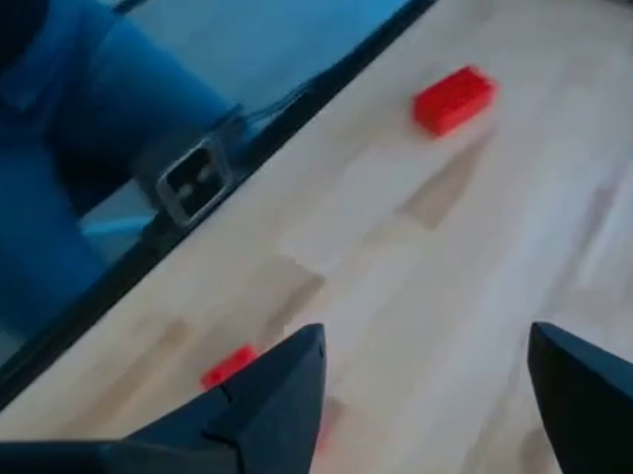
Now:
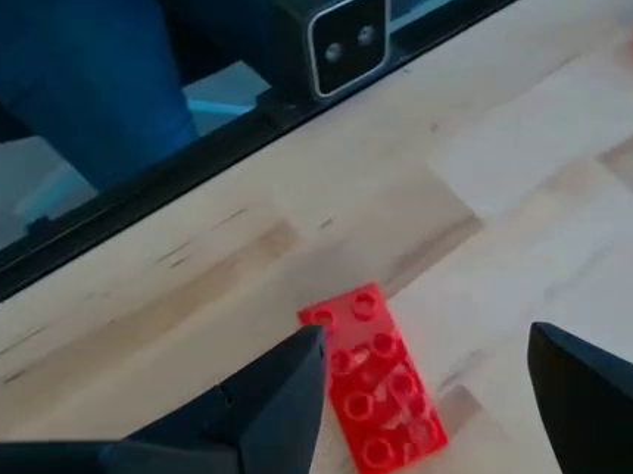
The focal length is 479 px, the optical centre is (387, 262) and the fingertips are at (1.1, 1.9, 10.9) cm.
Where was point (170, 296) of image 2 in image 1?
[102, 398]
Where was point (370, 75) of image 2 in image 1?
[218, 197]
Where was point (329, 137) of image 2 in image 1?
[199, 250]
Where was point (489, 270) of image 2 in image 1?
[334, 310]
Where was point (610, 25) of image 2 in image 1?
[389, 114]
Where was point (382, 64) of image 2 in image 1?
[225, 186]
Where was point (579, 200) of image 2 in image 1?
[388, 244]
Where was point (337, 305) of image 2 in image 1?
[224, 365]
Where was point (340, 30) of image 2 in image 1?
[185, 176]
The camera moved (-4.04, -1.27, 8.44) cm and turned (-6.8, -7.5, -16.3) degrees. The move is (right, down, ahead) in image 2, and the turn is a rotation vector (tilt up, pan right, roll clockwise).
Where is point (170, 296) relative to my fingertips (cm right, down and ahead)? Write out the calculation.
Same point in image 1: (102, 398)
Lens distortion: small
With the camera's turn undone = (102, 398) rotated by (6.8, 7.5, 16.3) degrees = (168, 263)
Shift in y = 263 − 296 = -33 px
Pixels from centre = 263 − 262 = 1 px
Depth = (focal length × move down − pixels from centre × move ahead) ÷ shift = (479 × (-1.27) − 1 × 8.44) ÷ (-33) = (-608.33 − 8.44) ÷ (-33) = -616.77 ÷ (-33) = 18.7 cm
Right of the camera = (x − centre x) × depth ÷ focal length = (170 − 387) × 18.7 ÷ 479 = -8.5 cm
Down from the camera = (y − centre y) × depth ÷ focal length = (296 − 262) × 18.7 ÷ 479 = 1.3 cm
Offset = (right, down, depth) − fingertips = (-8.5, 1.3, 18.7) − (1.1, 1.9, 10.9) = (-9.6, -0.6, 7.8) cm
Is that point where the fingertips would close? no
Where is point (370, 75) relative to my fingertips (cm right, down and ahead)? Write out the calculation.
Same point in image 1: (218, 197)
Lens distortion: small
With the camera's turn undone = (218, 197) rotated by (6.8, 7.5, 16.3) degrees = (314, 106)
Shift in x = 314 − 370 = -56 px
Pixels from centre = 314 − 387 = -73 px
Depth = (focal length × move right − pixels from centre × move ahead) ÷ shift = (479 × (-4.04) − (-73) × 8.44) ÷ (-56) = (-1935.16 − (-616.12)) ÷ (-56) = -1319.04 ÷ (-56) = 23.6 cm
Right of the camera = (x − centre x) × depth ÷ focal length = (370 − 387) × 23.6 ÷ 479 = -0.8 cm
Down from the camera = (y − centre y) × depth ÷ focal length = (75 − 262) × 23.6 ÷ 479 = -9.2 cm
Offset = (right, down, depth) − fingertips = (-0.8, -9.2, 23.6) − (1.1, 1.9, 10.9) = (-1.9, -11.1, 12.7) cm
Is that point where the fingertips would close? no
